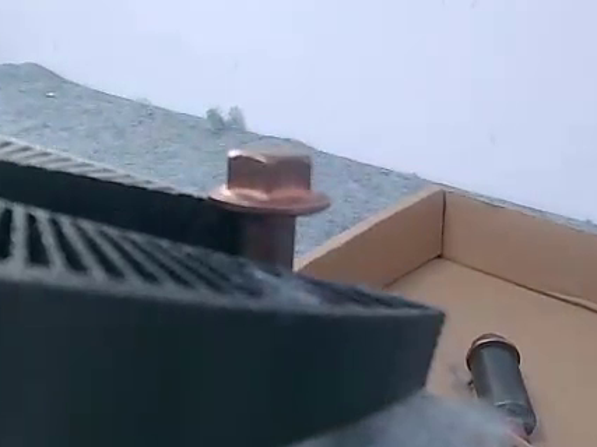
Question: Need the farther of point [554, 442] and point [534, 356] from the camera.
Answer: point [534, 356]

Question: Distance of point [491, 152] from camera < 0.2 m?
Answer: no

Question: How far away does point [417, 141] sit from the point where this was shot? Give it in metres. Digits only.
Answer: 0.451

Question: Which of point [7, 104] and point [351, 6] is at the greater distance from the camera?
Answer: point [7, 104]

Question: How far is point [530, 242] from where the picture was taken? Give it in metres. Digits only.
Answer: 0.310

